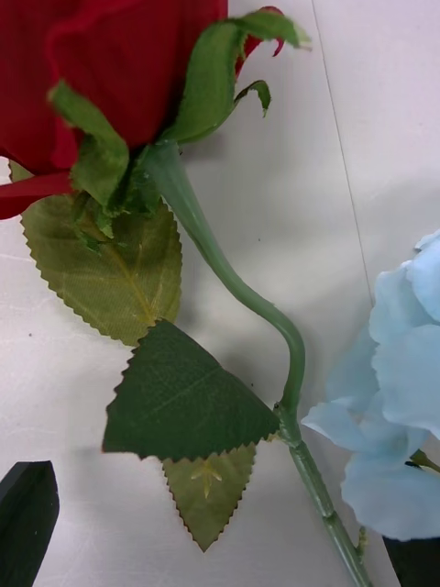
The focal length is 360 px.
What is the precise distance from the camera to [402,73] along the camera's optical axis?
11.1cm

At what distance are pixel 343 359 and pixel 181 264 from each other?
61mm

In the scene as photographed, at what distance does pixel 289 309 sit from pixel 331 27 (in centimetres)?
8.7

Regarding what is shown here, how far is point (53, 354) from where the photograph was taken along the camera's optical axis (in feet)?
0.37

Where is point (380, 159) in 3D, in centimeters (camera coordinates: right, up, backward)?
(5.2, 4.3, -11.3)

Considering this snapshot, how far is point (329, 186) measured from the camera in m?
0.11

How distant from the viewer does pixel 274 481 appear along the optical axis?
12.2 centimetres

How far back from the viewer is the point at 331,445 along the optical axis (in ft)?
0.40

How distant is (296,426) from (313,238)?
0.06 metres

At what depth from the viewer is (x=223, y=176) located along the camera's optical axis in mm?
111

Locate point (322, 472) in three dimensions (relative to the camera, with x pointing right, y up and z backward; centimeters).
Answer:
(3.6, -6.2, -12.3)

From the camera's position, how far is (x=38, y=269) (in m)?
0.11

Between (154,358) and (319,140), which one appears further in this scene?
(319,140)

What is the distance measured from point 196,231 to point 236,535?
0.349ft

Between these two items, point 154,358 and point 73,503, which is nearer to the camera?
point 154,358

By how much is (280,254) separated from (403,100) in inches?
2.43

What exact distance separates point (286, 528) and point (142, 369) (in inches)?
3.99

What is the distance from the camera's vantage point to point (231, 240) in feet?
0.37

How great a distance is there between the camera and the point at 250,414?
0.07 meters

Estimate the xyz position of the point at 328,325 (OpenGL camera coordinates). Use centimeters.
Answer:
(3.6, -1.0, -11.8)

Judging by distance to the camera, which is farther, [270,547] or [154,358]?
[270,547]
